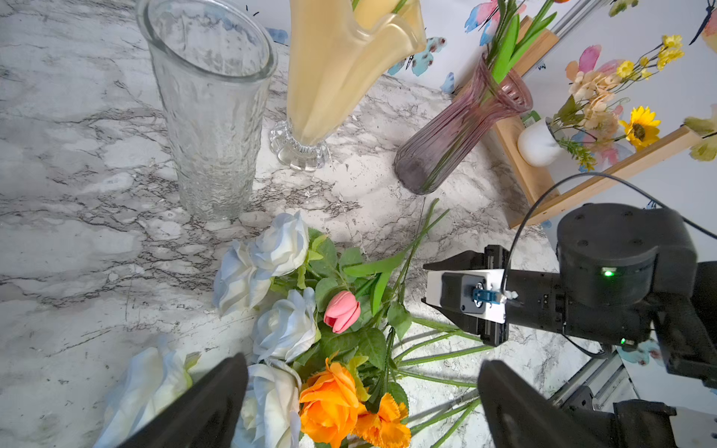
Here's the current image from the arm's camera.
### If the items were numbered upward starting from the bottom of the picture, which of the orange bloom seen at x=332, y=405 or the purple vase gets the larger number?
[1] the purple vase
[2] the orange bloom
1

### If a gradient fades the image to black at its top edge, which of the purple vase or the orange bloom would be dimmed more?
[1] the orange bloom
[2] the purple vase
2

